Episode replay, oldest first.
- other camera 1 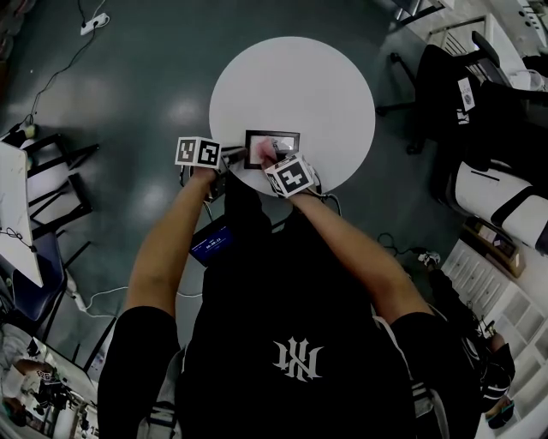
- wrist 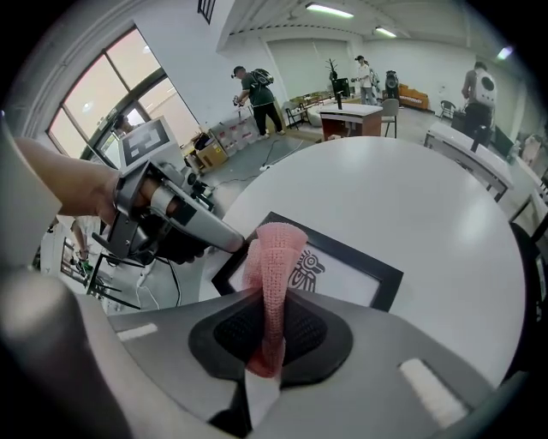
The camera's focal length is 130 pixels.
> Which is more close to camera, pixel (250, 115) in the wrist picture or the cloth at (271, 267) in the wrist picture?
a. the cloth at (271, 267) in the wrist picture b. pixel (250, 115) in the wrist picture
a
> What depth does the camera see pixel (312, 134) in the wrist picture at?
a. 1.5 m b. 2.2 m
b
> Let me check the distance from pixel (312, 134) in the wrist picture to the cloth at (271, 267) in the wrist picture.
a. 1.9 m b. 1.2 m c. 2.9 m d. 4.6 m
c
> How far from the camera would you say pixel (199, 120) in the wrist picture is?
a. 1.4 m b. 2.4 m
b
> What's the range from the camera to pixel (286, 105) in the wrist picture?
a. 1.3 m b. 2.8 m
b
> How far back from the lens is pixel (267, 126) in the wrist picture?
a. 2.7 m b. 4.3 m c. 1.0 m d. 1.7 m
a
